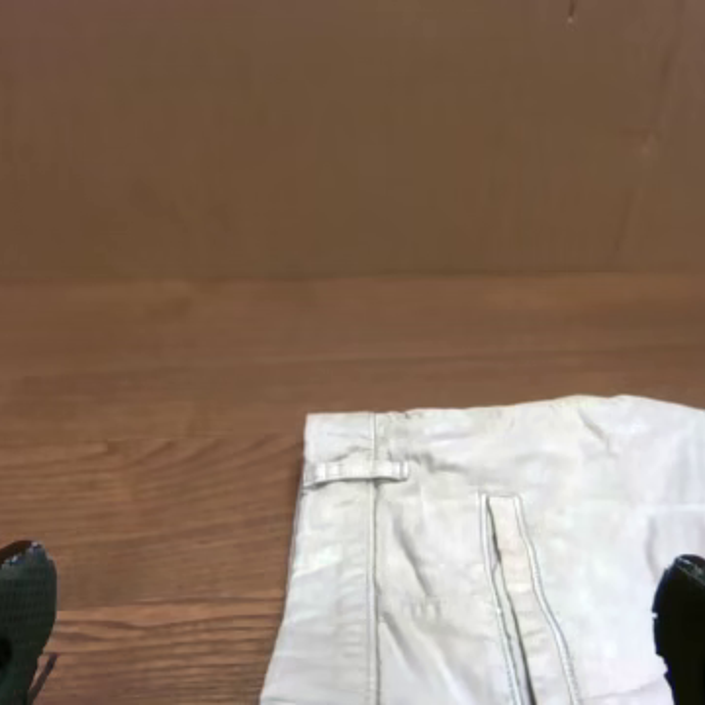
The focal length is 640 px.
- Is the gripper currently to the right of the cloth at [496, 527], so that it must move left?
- no
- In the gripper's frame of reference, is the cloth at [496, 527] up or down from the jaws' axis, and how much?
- 6.2 inches down
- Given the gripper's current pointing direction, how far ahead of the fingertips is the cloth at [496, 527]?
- about 7.5 inches
